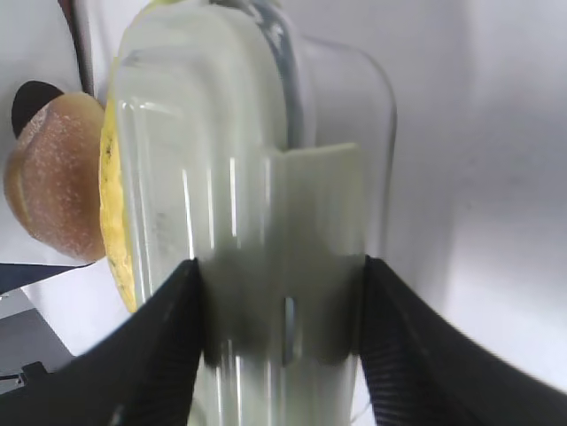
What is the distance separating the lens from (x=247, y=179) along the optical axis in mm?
94

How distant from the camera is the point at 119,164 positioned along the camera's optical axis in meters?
0.220

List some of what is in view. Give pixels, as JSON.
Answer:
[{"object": "clear container", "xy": [258, 223]}]

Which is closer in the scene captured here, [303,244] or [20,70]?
[303,244]

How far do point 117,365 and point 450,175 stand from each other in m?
0.105

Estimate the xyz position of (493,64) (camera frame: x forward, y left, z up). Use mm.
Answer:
(118, -56, 36)

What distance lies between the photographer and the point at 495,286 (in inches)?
5.10

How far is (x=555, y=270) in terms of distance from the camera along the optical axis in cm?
11.7

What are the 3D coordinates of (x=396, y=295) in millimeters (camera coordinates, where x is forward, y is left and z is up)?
(94, -24, -21)

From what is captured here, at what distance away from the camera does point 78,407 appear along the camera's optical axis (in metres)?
0.059

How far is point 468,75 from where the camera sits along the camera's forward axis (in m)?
0.123

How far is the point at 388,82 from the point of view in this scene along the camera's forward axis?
14.2 centimetres

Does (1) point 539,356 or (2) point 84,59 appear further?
(2) point 84,59

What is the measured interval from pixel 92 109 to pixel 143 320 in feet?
0.754

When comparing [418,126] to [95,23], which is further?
[95,23]

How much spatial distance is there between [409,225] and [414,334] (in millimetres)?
71

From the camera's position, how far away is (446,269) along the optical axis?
0.140 metres

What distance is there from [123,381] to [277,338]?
0.130 ft
